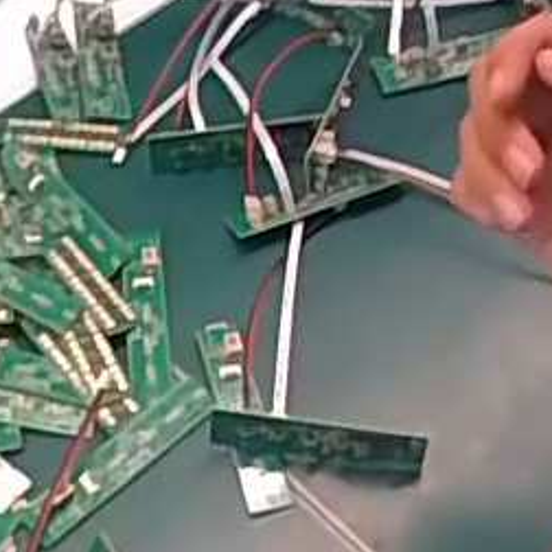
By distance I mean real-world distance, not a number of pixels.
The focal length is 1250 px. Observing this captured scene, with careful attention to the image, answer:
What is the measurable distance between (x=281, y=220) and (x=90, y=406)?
0.401 ft

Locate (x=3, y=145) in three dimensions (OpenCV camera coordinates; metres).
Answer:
(-0.127, -0.061, 0.577)

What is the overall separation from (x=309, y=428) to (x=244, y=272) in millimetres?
90

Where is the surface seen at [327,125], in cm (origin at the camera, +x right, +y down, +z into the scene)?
(2.3, -6.8, 56.4)

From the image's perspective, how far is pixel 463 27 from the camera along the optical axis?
0.626 meters

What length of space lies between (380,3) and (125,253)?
0.620 feet

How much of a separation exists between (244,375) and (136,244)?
3.20 inches

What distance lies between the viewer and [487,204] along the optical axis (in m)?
0.381

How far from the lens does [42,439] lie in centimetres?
50.1

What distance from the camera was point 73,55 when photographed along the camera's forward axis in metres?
0.613

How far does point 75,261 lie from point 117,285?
21mm

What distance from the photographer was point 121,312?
1.739 ft

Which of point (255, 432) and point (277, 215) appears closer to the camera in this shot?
point (255, 432)

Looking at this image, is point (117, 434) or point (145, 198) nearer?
point (117, 434)

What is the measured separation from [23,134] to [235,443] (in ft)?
0.622

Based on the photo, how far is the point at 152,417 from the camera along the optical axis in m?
0.504

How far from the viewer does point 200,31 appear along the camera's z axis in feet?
2.003

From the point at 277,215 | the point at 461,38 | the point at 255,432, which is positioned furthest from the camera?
the point at 461,38

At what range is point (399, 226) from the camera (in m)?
0.561

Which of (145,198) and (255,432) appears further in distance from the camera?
(145,198)

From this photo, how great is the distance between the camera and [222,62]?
0.614m

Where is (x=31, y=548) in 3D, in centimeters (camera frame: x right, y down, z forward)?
(-9.2, 10.3, 47.7)

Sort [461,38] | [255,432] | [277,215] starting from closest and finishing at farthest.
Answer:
[255,432]
[277,215]
[461,38]
